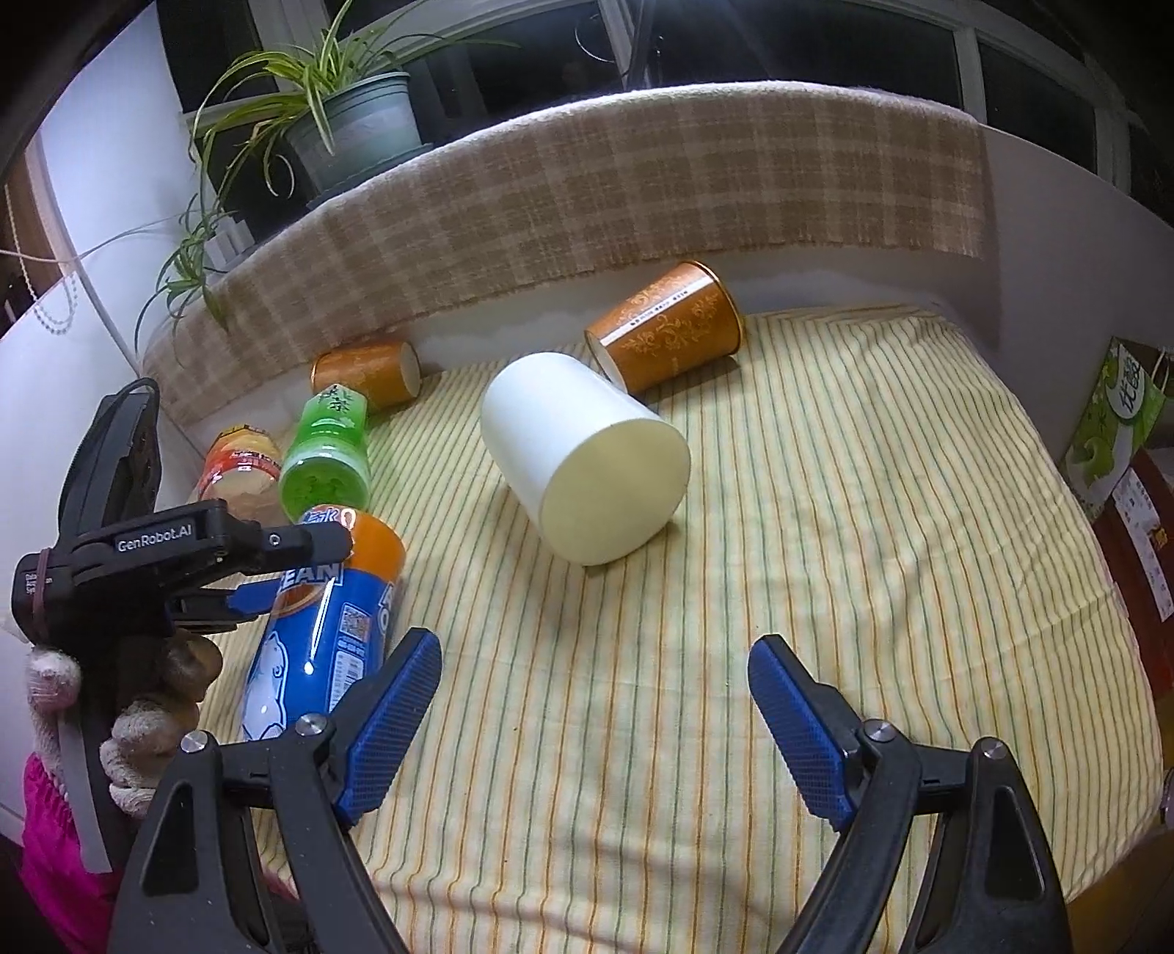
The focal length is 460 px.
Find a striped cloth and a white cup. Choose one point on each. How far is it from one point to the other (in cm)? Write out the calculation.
Striped cloth: at (593, 787), depth ≈ 15.4 cm
White cup: at (593, 465), depth ≈ 17.3 cm
Offset across the image ≈ 12.6 cm
Depth offset = 17.3 - 15.4 = 1.9 cm
Total distance = sqrt(offset across the image^2 + depth offset^2) = sqrt(12.6^2 + 1.9^2) = 12.7 cm
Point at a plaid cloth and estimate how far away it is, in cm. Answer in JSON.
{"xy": [601, 183], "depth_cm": 24.9}
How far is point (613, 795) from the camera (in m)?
0.150
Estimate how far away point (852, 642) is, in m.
0.163
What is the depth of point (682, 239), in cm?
27.8
